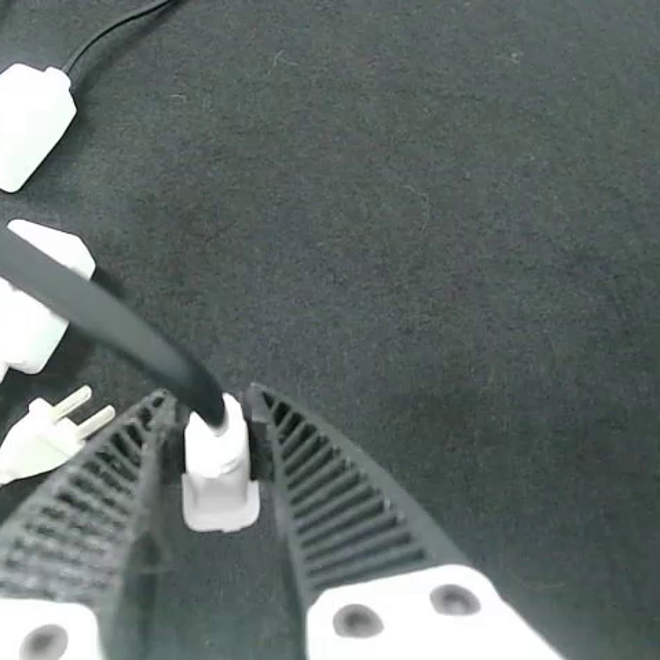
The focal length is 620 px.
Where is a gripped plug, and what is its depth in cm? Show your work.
Position in the image: (220, 480)
Opposite edges: (184, 462), (249, 462)
Apparent span = 249 - 184 = 65 px
True span ~ 1.2 cm
Distance = focal length * true span / apparent span = 620 * 1.2 / 65 = 11.4 cm
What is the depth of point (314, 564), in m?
0.085
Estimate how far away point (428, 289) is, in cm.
22.1
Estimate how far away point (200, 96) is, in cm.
26.5
